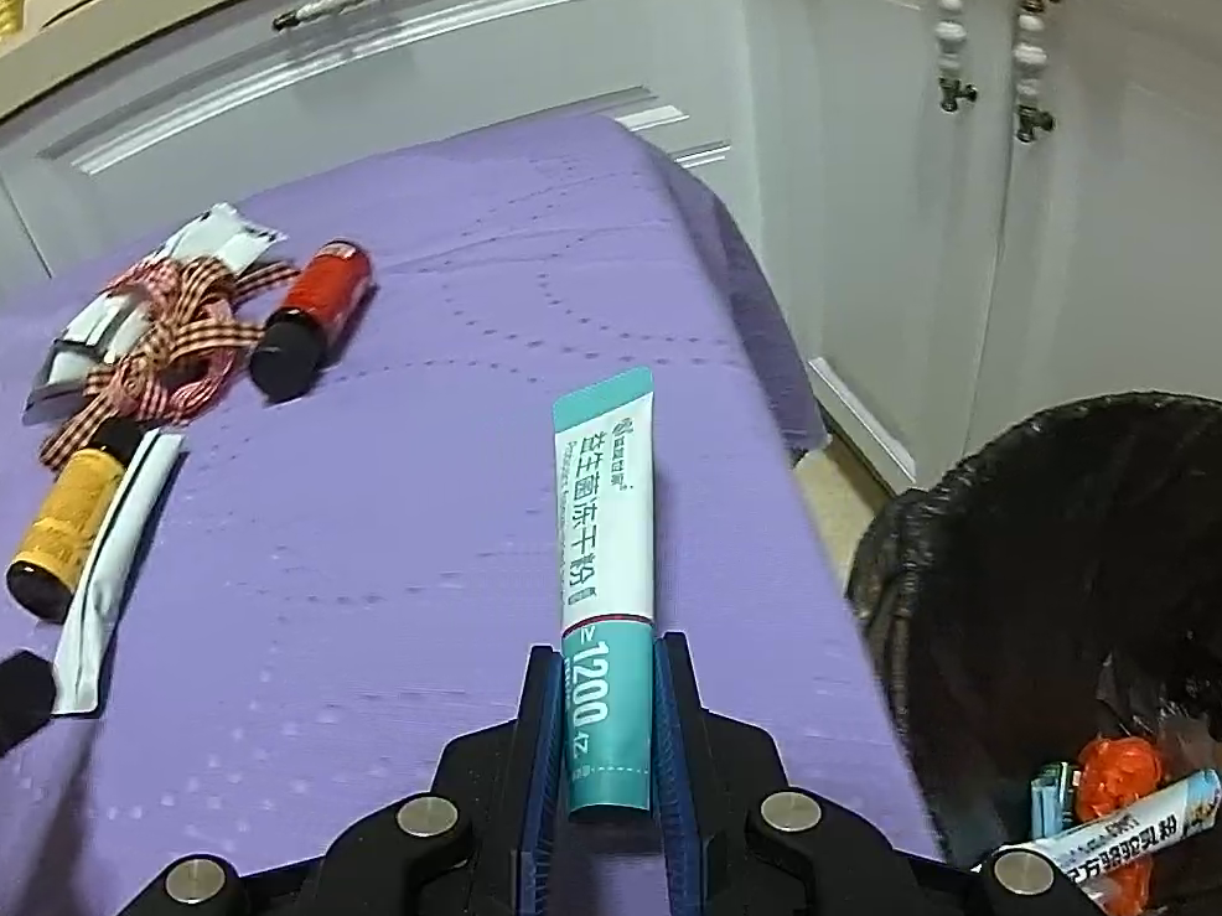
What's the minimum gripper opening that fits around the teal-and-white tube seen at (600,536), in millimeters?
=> 16 mm
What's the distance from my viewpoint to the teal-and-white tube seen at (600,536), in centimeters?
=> 13.2 cm
